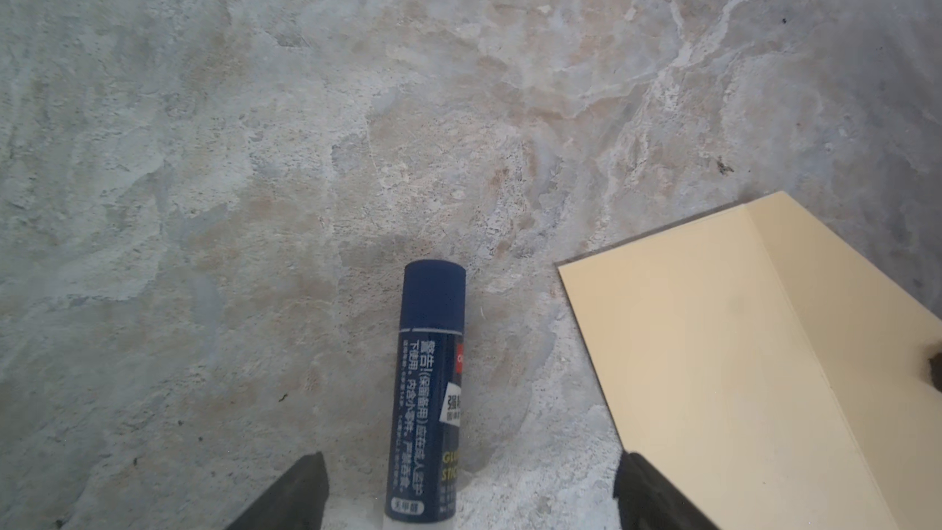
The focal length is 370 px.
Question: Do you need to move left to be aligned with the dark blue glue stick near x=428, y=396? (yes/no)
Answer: yes

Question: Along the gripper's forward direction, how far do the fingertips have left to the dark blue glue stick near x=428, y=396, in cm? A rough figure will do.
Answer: That'd be 3 centimetres.

